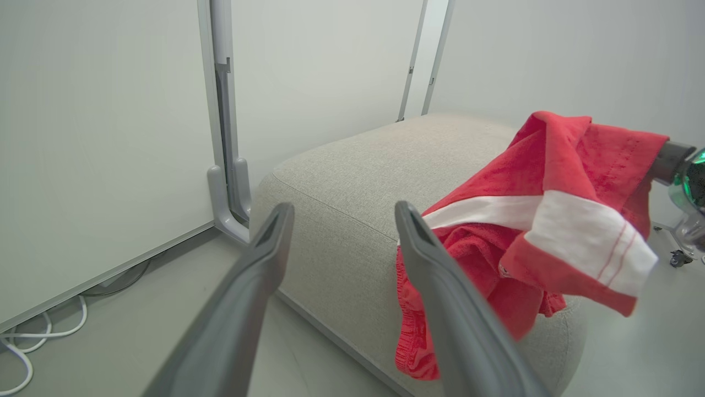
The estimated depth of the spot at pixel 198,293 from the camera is 63.9 centimeters.
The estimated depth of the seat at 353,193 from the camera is 43.4 centimeters.
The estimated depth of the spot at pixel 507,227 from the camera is 21.6 centimeters.
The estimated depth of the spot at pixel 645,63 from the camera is 90.8 centimeters.
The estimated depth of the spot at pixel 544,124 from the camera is 20.4 centimeters.
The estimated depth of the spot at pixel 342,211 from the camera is 41.2 centimeters.
